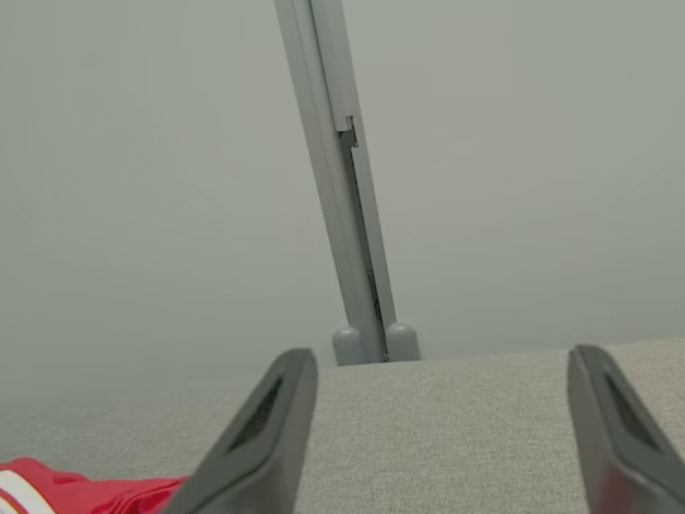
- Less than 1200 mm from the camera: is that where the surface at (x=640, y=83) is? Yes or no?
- yes
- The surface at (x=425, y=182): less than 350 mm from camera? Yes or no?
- no
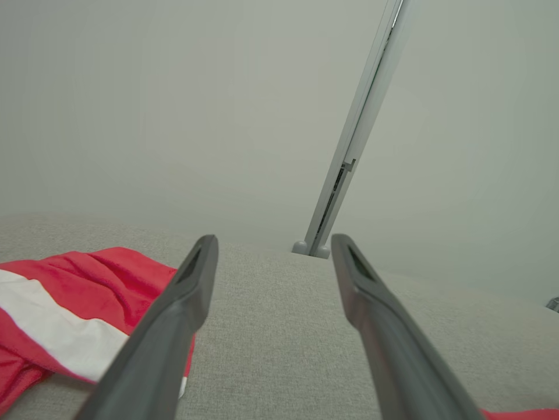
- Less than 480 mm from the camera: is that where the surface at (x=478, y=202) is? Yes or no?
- no
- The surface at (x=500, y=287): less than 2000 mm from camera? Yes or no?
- yes
